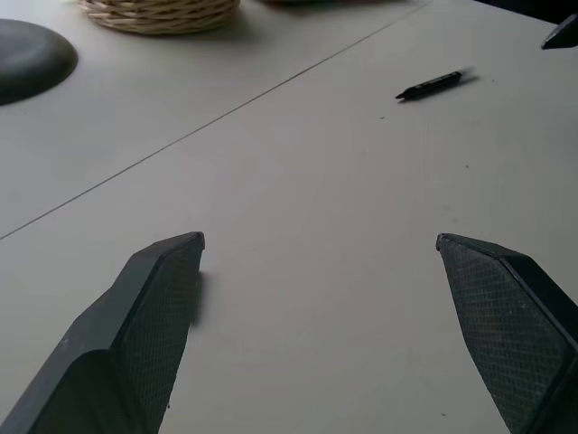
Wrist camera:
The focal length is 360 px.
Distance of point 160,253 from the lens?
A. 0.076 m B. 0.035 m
A.
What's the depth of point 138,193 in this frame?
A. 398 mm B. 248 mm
B.
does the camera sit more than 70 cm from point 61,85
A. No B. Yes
A.
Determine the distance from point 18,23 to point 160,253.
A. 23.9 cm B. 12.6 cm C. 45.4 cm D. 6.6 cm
C.
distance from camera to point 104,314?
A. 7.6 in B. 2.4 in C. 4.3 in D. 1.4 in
B.
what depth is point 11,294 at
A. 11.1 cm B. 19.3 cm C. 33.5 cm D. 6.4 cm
B.
